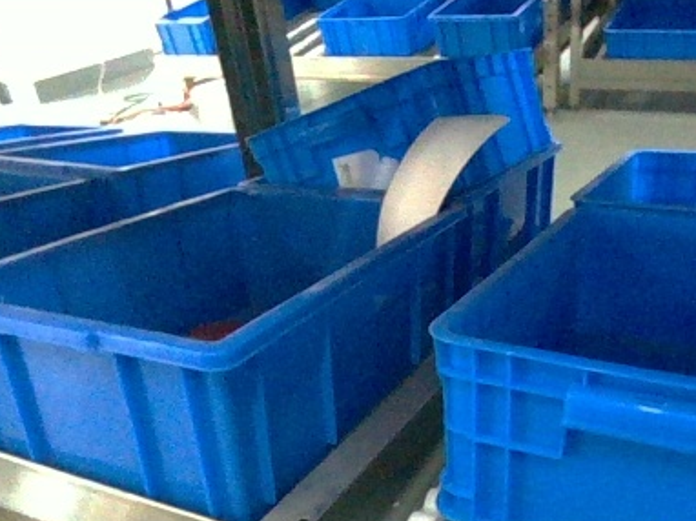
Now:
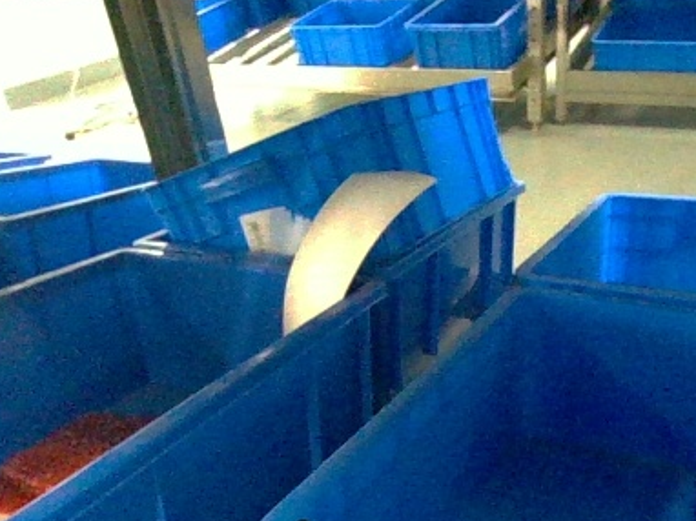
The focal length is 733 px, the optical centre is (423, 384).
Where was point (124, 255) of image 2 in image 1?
[233, 193]
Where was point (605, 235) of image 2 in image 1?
[634, 185]
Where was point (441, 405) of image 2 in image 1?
[529, 280]
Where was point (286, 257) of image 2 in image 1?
[376, 190]
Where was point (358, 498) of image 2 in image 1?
[482, 328]
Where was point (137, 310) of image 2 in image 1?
[244, 239]
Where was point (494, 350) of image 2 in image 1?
[561, 251]
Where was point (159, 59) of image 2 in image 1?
[247, 32]
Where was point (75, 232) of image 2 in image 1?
[171, 184]
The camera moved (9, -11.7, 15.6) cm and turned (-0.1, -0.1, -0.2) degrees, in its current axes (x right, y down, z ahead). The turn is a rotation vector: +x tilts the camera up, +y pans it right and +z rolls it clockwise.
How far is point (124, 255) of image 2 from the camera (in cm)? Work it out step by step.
Same point in image 1: (233, 193)
Lens distortion: small
Without the rotation = (233, 193) rotated by (0.1, 0.1, 0.2) degrees = (235, 191)
Disparity in x = 235 - 124 = 111 px
Pixels from centre = 235 - 423 = -188 px
Depth = (focal length * move right - pixels from centre * move ahead) / disparity = (733 * 9 - (-188) * 15.6) / 111 = (6597 - (-2932.8)) / 111 = 9529.8 / 111 = 85.9 cm
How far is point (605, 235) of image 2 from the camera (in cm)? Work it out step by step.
Same point in image 1: (634, 185)
Lens distortion: small
Without the rotation = (634, 185) rotated by (0.1, 0.1, 0.2) degrees = (636, 184)
Disparity in y = 184 - 235 = -51 px
Pixels from centre = 184 - 384 = -200 px
Depth = (focal length * move down - pixels from centre * move ahead) / disparity = (733 * (-11.7) - (-200) * 15.6) / (-51) = (-8576.1 - (-3120)) / (-51) = -5456.1 / (-51) = 107.0 cm
